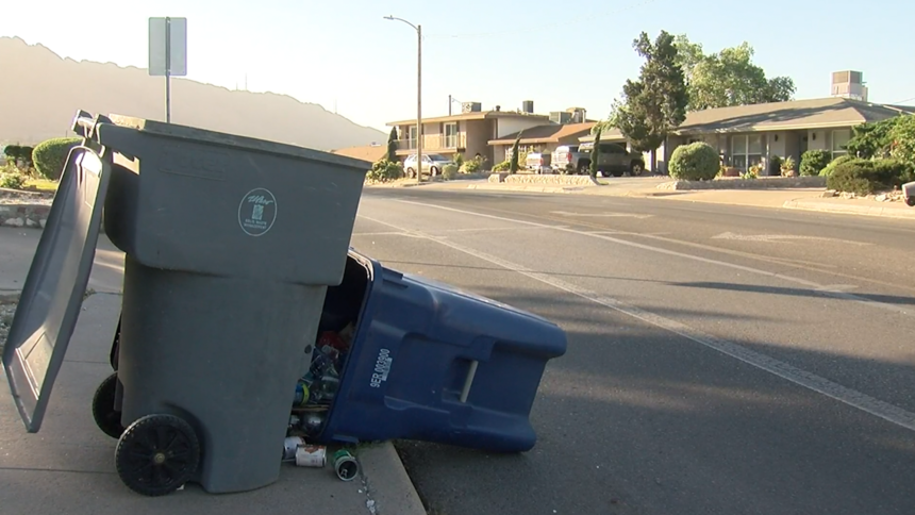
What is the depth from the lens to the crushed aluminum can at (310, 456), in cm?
398.8
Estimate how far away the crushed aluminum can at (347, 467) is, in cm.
392.6
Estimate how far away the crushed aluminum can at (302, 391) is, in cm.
397.7
